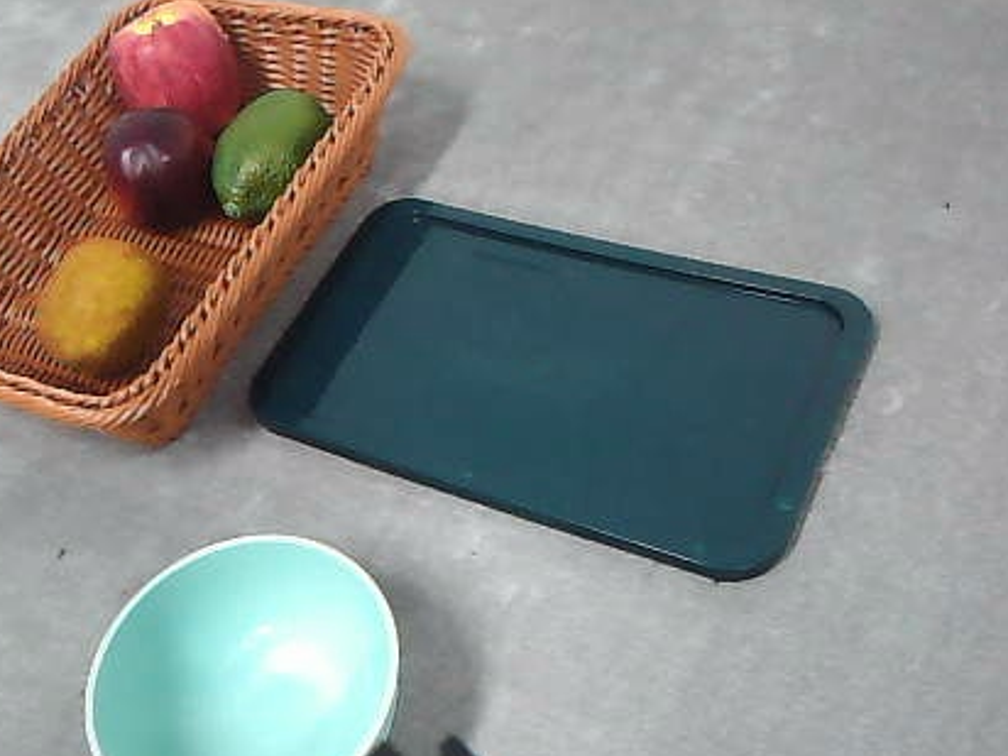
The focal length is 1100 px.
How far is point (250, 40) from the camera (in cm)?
64.3
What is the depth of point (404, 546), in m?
0.49
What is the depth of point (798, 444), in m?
0.48
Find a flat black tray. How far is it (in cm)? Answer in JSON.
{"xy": [563, 382], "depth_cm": 52.1}
